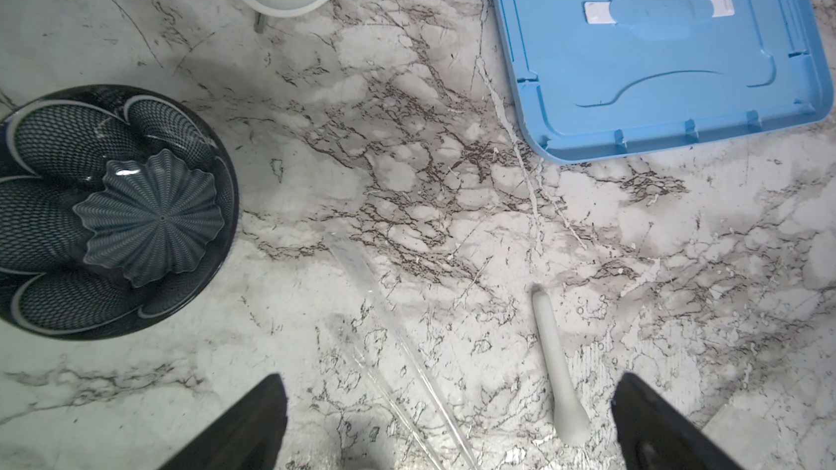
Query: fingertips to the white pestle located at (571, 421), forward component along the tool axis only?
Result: around 81 millimetres
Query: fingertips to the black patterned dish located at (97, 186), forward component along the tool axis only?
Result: around 114 millimetres
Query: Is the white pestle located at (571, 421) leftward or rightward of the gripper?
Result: right
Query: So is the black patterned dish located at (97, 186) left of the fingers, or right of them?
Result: left
